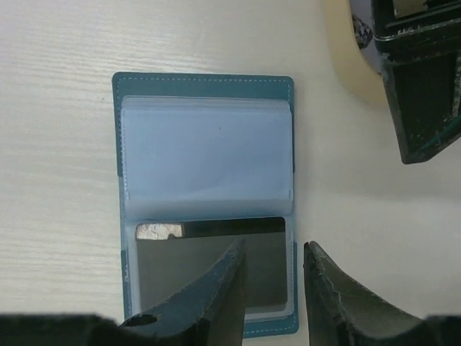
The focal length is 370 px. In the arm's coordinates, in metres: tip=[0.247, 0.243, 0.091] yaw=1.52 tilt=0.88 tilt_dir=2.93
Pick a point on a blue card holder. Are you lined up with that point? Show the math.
Blue card holder: at (205, 123)
Where the gripper would land, going straight down: (251, 232)
Offset right in the image ≈ -0.026 m
Offset up in the image ≈ 0.063 m
Image right, in the arm's axes = (cos(yaw), sin(yaw)) = (cos(1.52), sin(1.52)) = (0.051, 0.999)
Image up, in the arm's axes = (-sin(yaw), cos(yaw)) = (-0.999, 0.051)
Move = offset right × image right + offset up × image up = -0.026 × (0.051, 0.999) + 0.063 × (-0.999, 0.051) = (-0.064, -0.023) m
New position = tip + move = (0.247, 0.243) + (-0.064, -0.023) = (0.183, 0.220) m
Distance to move = √((-0.064)² + (-0.023)²) = 0.068 m
Lined up (within 0.02 m)? 0.068 ≥ 0.02, so no
